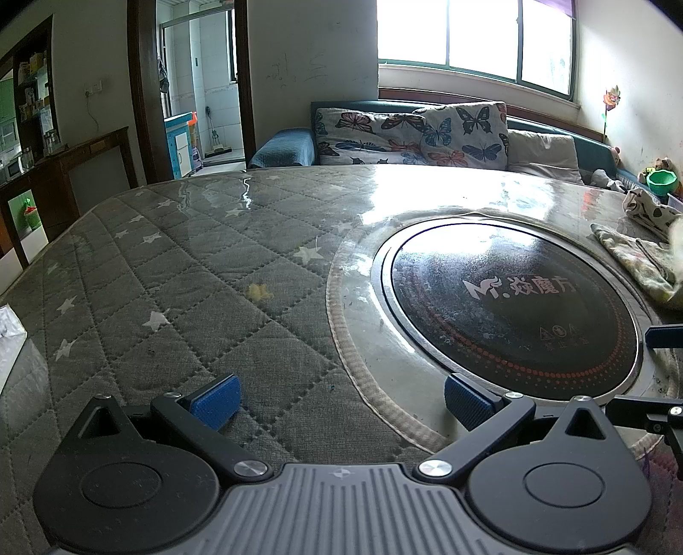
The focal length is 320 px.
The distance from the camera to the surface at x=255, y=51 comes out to 57.4 inches.
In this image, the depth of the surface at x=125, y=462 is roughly 2.0 inches.
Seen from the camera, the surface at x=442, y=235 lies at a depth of 11.6 inches.
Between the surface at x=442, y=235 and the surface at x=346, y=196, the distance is 5.3 inches.
